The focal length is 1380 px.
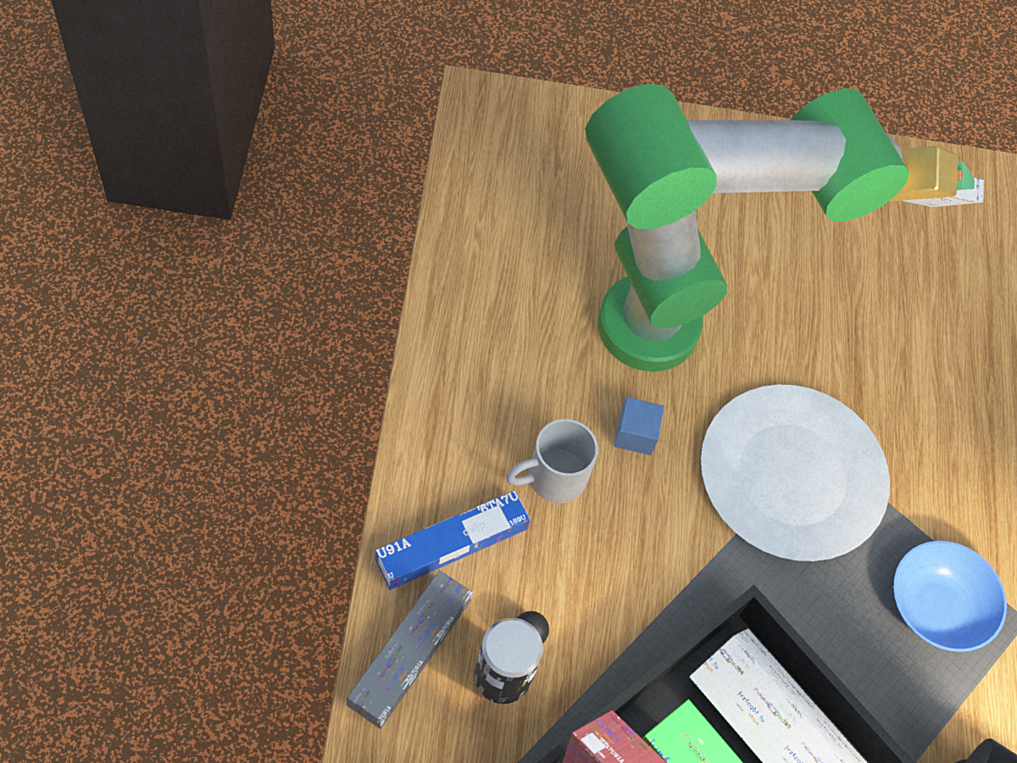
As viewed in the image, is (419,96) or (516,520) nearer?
(516,520)

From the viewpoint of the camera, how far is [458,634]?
1613 millimetres

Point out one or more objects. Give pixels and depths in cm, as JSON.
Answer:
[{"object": "mug", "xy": [562, 455], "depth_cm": 172.8}]

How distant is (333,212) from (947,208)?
124.9cm

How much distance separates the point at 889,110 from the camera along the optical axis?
118.28 inches

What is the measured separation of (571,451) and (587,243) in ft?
1.044

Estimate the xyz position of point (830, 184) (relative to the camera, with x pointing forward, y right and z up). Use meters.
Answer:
(1.536, 0.358, 0.220)

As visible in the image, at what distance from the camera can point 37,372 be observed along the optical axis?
2.522m

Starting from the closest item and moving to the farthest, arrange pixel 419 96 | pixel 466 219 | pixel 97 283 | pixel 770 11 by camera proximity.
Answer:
pixel 466 219, pixel 97 283, pixel 419 96, pixel 770 11

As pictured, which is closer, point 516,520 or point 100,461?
point 516,520

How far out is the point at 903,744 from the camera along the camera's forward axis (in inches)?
63.14

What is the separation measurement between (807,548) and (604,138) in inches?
23.29

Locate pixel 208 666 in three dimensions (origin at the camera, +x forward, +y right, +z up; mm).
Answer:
(2305, -503, -477)

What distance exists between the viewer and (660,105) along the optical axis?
1.419 metres

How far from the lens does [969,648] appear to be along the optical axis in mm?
1623

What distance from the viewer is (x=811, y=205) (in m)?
1.949

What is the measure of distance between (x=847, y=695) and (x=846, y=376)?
45.9 centimetres

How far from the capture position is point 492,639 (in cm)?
148.9
